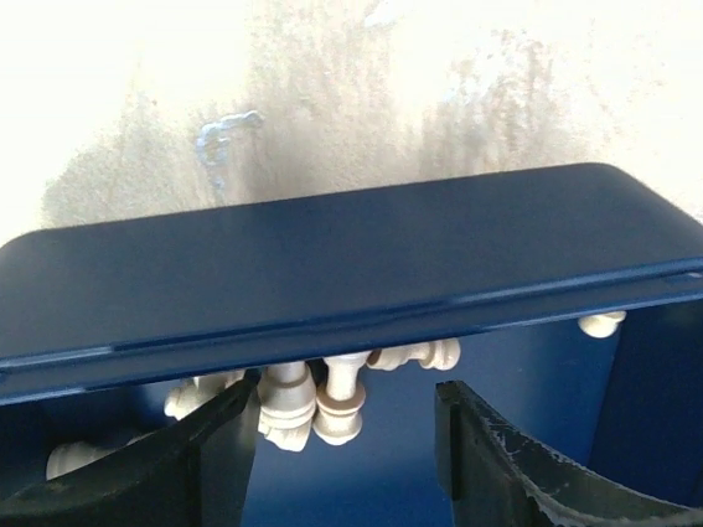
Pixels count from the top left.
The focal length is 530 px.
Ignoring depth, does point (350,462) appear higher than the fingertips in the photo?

Nope.

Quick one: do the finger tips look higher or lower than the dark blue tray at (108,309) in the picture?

Lower.

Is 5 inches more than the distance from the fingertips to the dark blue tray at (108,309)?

Yep.

